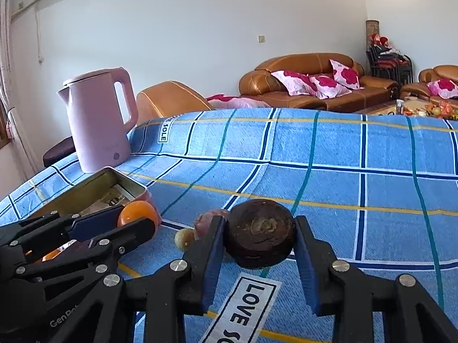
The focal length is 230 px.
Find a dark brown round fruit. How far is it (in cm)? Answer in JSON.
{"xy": [259, 236], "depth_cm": 10.4}
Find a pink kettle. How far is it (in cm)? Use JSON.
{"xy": [98, 130], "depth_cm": 39.5}
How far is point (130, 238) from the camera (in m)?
0.133
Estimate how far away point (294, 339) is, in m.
0.123
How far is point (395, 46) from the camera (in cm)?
315.9
